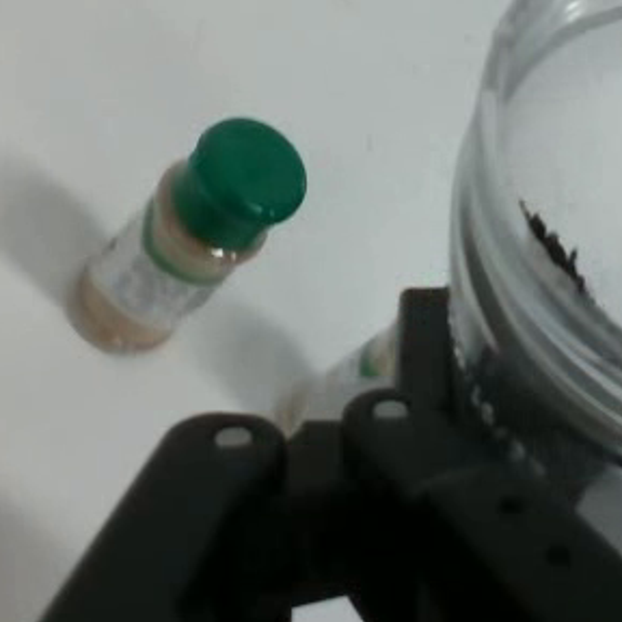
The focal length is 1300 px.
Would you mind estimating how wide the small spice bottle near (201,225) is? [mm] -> 34 mm
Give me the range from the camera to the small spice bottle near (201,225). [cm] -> 39.4 cm
